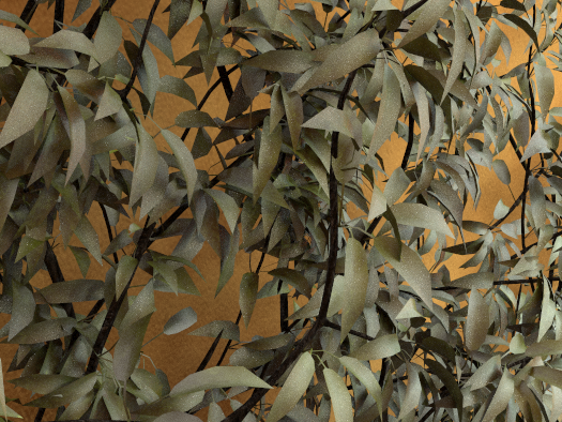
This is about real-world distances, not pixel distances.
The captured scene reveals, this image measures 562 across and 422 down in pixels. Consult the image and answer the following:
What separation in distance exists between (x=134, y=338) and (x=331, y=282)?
0.17 m

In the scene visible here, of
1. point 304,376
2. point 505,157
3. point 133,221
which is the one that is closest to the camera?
point 304,376

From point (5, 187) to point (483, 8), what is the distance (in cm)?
83

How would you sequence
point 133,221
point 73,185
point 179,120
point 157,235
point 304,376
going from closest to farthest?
1. point 304,376
2. point 73,185
3. point 179,120
4. point 157,235
5. point 133,221

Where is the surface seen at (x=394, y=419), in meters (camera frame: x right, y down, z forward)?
(0.16, 0.29, 1.32)

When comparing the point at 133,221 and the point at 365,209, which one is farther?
the point at 133,221

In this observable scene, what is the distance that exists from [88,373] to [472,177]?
760 mm

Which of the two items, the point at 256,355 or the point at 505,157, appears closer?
the point at 256,355

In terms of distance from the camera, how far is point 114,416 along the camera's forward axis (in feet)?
3.10

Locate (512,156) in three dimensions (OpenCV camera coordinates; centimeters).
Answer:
(47, -11, 191)

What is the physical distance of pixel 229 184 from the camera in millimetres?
1014

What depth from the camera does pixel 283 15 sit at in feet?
3.40

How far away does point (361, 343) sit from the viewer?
115 centimetres

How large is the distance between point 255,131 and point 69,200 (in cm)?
20

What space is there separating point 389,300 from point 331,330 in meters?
0.08

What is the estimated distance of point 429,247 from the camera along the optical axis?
1.43m

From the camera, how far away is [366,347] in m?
0.85

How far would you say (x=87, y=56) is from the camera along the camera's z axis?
0.98 m

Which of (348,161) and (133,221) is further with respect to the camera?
(133,221)

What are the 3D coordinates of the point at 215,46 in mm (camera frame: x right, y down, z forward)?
(-68, -175, 1033)

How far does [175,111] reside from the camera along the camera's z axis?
1.31 meters

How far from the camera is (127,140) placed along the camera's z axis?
0.91 metres

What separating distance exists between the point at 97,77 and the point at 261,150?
17 cm
